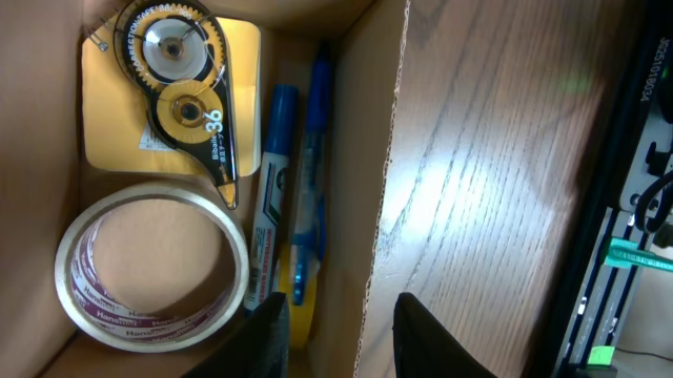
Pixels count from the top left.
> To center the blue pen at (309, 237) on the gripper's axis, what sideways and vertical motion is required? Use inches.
left 0.6 in and down 1.4 in
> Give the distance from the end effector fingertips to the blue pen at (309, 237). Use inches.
3.8 in
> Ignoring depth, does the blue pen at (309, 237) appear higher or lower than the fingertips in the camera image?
higher
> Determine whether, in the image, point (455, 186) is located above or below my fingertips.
above
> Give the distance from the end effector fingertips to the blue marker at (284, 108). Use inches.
4.9 in
